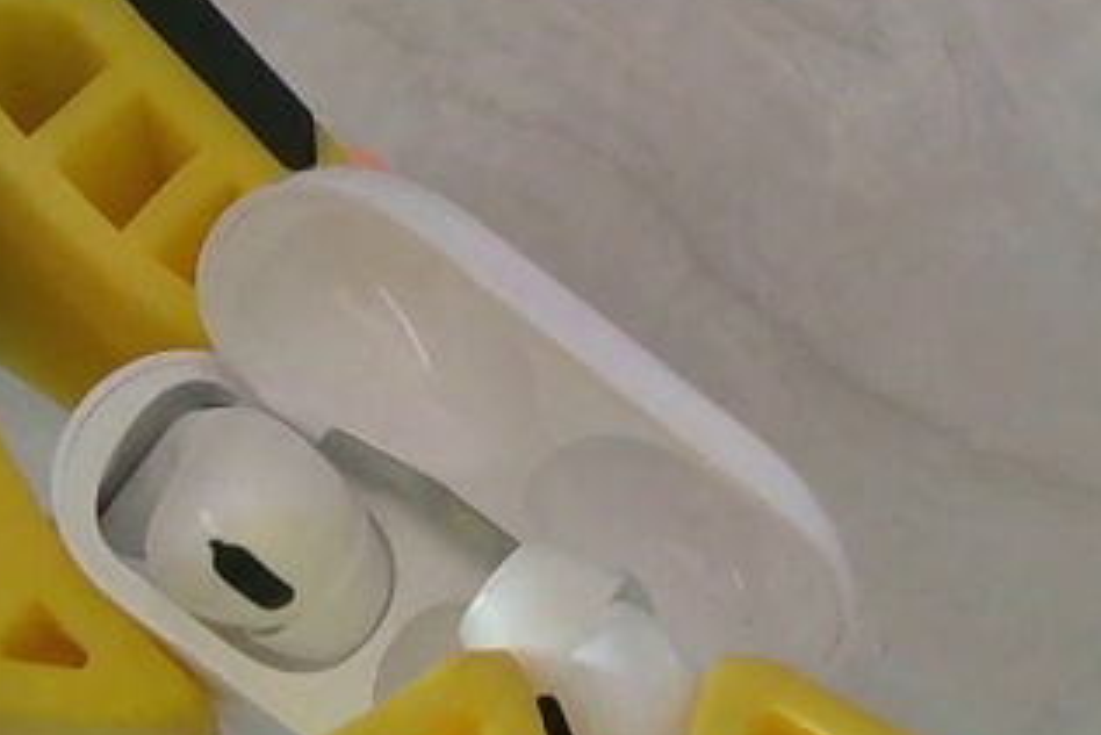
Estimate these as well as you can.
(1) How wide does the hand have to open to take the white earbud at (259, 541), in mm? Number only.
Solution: 15
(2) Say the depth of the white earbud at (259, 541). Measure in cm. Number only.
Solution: 9.9
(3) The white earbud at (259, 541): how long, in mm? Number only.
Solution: 23
